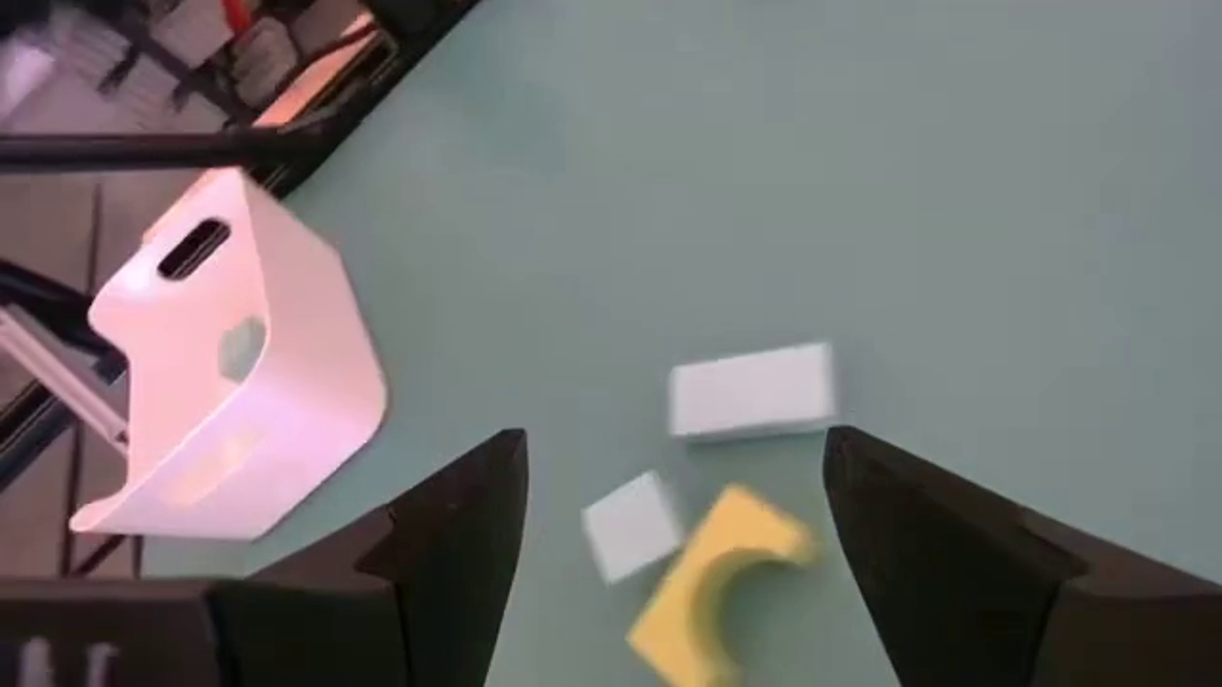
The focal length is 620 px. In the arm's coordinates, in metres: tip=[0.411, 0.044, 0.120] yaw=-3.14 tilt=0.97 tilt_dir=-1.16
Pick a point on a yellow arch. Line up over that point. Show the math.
Yellow arch: pixel (716, 562)
Spot straight below the gripper: (834, 557)
Gap right in the image ≈ -0.032 m
Gap up in the image ≈ -0.003 m
Image right, in the arm's axes = (cos(yaw), sin(yaw)) = (cos(-3.14), sin(-3.14)) = (-1.000, -0.002)
Image up, in the arm's axes = (-sin(yaw), cos(yaw)) = (0.002, -1.000)
Move = gap right · image right + gap up · image up = -0.032 · (-1.000, -0.002) + (-0.003) · (0.002, -1.000) = (0.032, 0.003) m
Target = tip + move = (0.411, 0.044) + (0.032, 0.003) = (0.443, 0.047) m
Length of the move = √(0.032² + 0.003²) = 0.032 m
Lined up before the move (within 0.02 m)? 0.032 ≥ 0.02, so no
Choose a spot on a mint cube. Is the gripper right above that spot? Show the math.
Mint cube: pixel (631, 525)
Spot straight below the gripper: (834, 557)
Gap right in the image ≈ -0.061 m
Gap up in the image ≈ 0.011 m
Image right, in the arm's axes = (cos(yaw), sin(yaw)) = (cos(-3.14), sin(-3.14)) = (-1.000, -0.002)
Image up, in the arm's axes = (-sin(yaw), cos(yaw)) = (0.002, -1.000)
Move = gap right · image right + gap up · image up = -0.061 · (-1.000, -0.002) + 0.011 · (0.002, -1.000) = (0.061, -0.011) m
Target = tip + move = (0.411, 0.044) + (0.061, -0.011) = (0.472, 0.033) m
Length of the move = √(0.061² + (-0.011)²) = 0.062 m
Lined up (within 0.02 m)? 0.062 ≥ 0.02, so no
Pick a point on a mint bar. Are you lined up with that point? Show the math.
Mint bar: pixel (751, 390)
Spot straight below the gripper: (834, 557)
Gap right in the image ≈ -0.018 m
Gap up in the image ≈ 0.059 m
Image right, in the arm's axes = (cos(yaw), sin(yaw)) = (cos(-3.14), sin(-3.14)) = (-1.000, -0.002)
Image up, in the arm's axes = (-sin(yaw), cos(yaw)) = (0.002, -1.000)
Move = gap right · image right + gap up · image up = -0.018 · (-1.000, -0.002) + 0.059 · (0.002, -1.000) = (0.018, -0.059) m
Target = tip + move = (0.411, 0.044) + (0.018, -0.059) = (0.429, -0.015) m
Length of the move = √(0.018² + (-0.059)²) = 0.062 m
Lined up (within 0.02 m)? 0.062 ≥ 0.02, so no
